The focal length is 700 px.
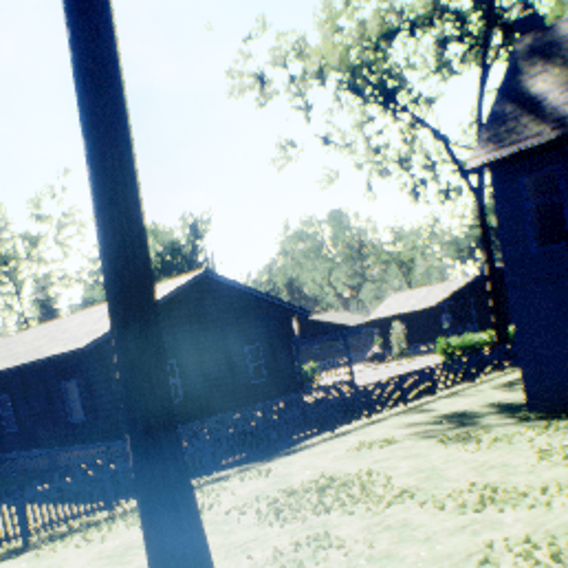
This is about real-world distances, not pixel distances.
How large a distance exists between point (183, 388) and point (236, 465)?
6606 mm

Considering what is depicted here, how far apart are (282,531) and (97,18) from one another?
8606 millimetres

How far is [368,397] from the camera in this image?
85.1 ft

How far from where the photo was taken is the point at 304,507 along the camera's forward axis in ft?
42.9

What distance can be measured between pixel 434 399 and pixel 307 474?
505 inches

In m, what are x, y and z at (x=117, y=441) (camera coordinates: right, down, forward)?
(-5.90, 5.63, 23.87)

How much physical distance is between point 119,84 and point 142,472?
3256 mm

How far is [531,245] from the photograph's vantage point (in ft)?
66.5

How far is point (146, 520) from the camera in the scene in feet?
19.1

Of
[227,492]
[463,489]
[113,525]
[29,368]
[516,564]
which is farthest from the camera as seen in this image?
[29,368]

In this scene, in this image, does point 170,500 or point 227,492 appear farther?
point 227,492

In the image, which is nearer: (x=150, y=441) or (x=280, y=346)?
(x=150, y=441)

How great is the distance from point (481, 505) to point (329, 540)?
100 inches

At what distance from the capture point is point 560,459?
13.8 meters

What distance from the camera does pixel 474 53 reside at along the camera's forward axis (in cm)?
3423

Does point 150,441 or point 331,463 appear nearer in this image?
point 150,441

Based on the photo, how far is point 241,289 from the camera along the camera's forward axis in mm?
29337

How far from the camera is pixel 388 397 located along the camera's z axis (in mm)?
27118

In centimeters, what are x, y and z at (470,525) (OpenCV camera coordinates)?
(275, 364, 1029)

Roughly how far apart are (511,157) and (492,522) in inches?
481

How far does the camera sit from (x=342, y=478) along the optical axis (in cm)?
1522

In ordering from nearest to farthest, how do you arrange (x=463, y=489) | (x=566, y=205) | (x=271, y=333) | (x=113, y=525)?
(x=463, y=489) < (x=113, y=525) < (x=566, y=205) < (x=271, y=333)

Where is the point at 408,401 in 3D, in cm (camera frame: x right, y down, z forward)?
(485, 488, 2819)
